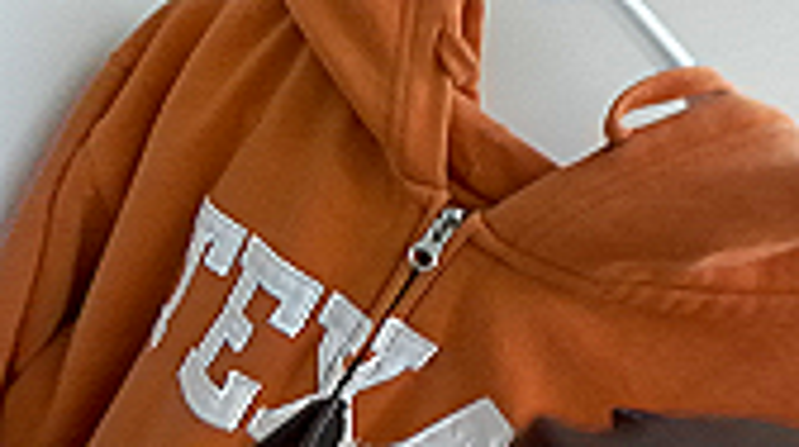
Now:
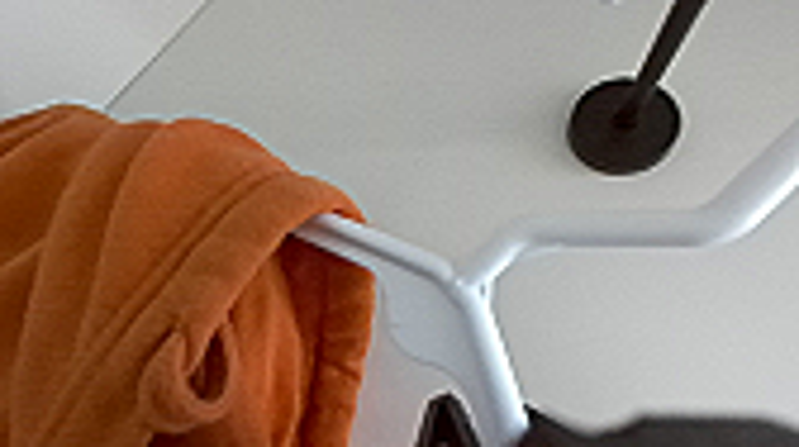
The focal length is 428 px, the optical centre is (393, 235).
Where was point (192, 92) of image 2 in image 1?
out of view
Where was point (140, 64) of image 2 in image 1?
out of view
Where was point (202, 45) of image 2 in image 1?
out of view
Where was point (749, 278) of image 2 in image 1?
out of view
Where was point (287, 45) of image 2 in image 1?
out of view
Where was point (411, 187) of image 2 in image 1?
out of view
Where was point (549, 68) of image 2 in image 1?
out of view
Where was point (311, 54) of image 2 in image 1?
out of view
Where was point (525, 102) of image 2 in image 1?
out of view
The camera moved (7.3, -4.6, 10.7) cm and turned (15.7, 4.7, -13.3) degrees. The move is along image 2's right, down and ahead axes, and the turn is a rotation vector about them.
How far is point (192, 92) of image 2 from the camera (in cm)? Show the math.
In image 1: out of view, so can't triangulate
Depth by eye ≈ 26.9 cm
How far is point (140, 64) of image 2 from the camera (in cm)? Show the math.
In image 1: out of view, so can't triangulate
Depth by eye ≈ 28.6 cm
